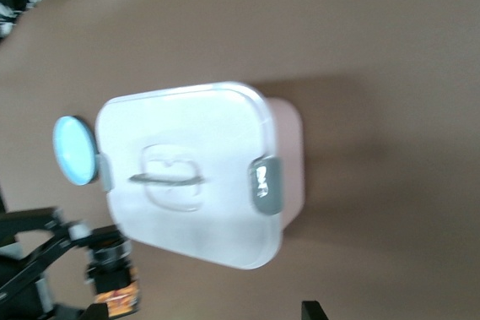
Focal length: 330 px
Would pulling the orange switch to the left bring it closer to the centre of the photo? No.
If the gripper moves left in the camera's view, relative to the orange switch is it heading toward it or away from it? Toward it.
